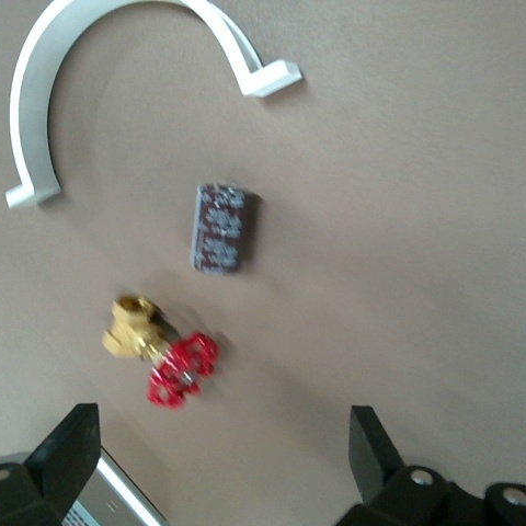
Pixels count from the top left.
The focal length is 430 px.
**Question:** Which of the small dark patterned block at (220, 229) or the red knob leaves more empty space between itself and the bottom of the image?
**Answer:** the small dark patterned block

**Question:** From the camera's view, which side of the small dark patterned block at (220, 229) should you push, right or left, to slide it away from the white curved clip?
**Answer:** left

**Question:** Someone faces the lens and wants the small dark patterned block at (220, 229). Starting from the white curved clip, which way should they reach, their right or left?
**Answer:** left

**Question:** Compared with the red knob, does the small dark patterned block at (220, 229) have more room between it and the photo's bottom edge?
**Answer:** yes

